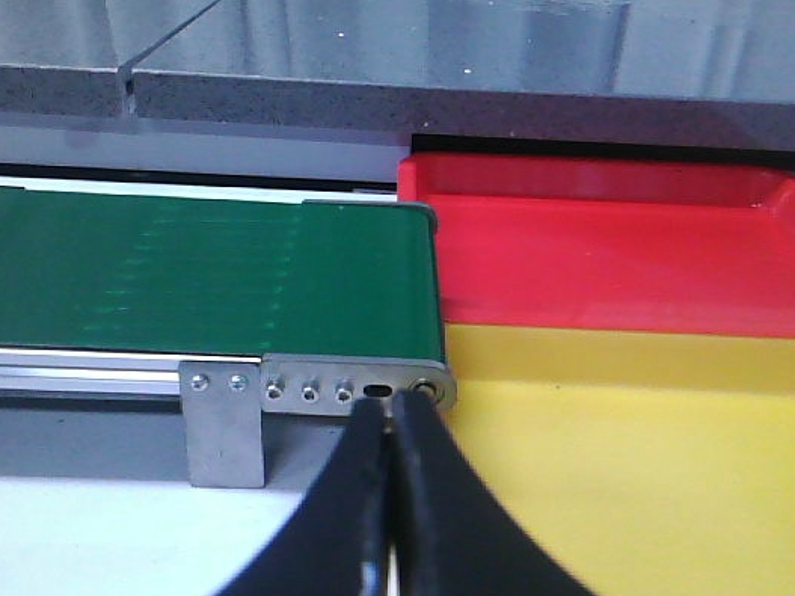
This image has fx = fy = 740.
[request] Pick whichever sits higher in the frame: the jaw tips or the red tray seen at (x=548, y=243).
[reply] the red tray seen at (x=548, y=243)
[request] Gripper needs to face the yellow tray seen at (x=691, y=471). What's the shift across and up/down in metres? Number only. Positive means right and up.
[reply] 0.138, -0.149
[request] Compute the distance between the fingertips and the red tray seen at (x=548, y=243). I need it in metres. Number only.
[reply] 0.448
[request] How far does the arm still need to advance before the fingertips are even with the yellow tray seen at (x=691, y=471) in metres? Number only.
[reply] 0.194
